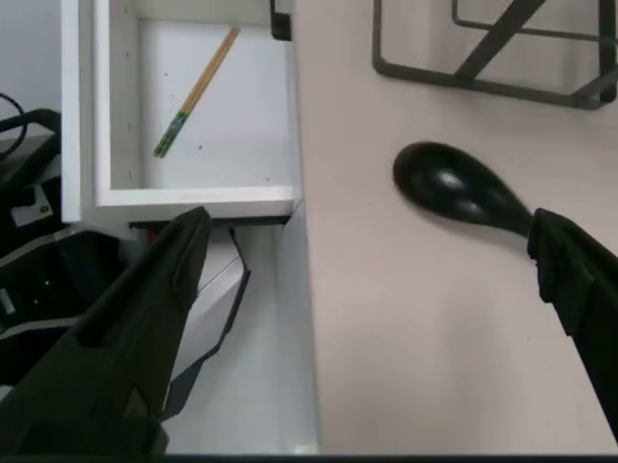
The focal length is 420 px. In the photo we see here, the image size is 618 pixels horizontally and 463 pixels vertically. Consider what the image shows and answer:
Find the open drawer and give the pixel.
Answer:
(191, 203)

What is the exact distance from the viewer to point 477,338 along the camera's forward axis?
0.203m

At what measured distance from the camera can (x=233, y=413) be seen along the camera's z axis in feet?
2.931

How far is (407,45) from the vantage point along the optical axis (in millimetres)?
206

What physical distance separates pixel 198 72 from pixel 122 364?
24.30 inches

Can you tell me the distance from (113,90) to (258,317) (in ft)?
1.786

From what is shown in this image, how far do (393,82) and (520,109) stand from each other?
0.230ft

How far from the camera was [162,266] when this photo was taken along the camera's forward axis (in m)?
0.097

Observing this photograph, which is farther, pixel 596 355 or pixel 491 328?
pixel 491 328

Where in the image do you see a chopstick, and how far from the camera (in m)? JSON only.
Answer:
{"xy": [197, 89], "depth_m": 0.619}

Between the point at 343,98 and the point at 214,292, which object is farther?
the point at 214,292

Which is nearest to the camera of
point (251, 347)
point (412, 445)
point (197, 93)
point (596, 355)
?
point (596, 355)

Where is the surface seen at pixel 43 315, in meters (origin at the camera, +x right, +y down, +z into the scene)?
(-0.414, 0.132, 0.688)

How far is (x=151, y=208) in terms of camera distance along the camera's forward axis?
19.79 inches

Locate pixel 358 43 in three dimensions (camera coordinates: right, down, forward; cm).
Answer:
(2.5, -9.4, 20.7)

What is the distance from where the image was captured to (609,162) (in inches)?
8.48

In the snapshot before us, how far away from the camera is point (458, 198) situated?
0.605 feet

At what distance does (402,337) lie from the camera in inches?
7.86

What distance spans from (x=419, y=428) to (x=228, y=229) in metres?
0.591
